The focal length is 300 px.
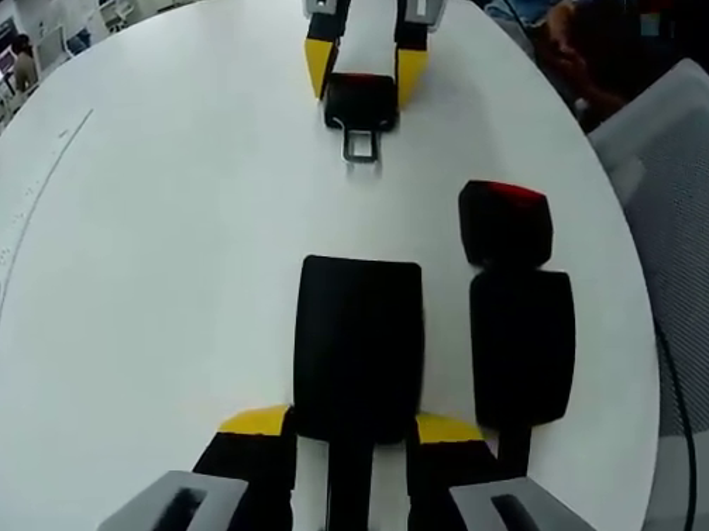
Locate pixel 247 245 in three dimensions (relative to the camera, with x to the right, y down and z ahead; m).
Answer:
(-0.059, -0.011, 0.156)

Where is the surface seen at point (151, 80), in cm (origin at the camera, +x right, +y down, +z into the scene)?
(-22.6, -20.8, 22.8)

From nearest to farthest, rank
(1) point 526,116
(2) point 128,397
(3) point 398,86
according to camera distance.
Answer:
(2) point 128,397, (3) point 398,86, (1) point 526,116

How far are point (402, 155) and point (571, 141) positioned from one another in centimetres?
19.0

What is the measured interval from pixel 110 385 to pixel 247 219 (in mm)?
132

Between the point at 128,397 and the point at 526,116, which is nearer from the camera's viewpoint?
the point at 128,397

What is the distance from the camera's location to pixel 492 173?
186mm

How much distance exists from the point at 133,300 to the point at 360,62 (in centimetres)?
26.9

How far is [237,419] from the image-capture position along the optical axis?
0.088 meters

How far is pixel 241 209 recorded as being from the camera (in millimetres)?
164

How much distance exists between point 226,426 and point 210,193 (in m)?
0.139

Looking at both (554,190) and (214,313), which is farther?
(554,190)

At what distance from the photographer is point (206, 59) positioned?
0.783 ft

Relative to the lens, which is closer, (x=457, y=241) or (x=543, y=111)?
(x=457, y=241)

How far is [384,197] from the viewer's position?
6.75 inches

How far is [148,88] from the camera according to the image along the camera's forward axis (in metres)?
0.222

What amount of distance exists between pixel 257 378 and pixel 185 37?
0.446 meters

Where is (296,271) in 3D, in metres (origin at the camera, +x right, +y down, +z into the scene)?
(-0.030, 0.003, 0.152)

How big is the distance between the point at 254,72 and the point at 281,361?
0.817 ft

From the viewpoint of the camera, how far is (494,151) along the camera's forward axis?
19.5 cm

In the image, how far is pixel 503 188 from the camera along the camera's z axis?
147 millimetres

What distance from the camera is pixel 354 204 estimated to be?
0.168 metres

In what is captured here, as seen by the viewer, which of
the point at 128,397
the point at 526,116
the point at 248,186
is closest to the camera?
the point at 128,397
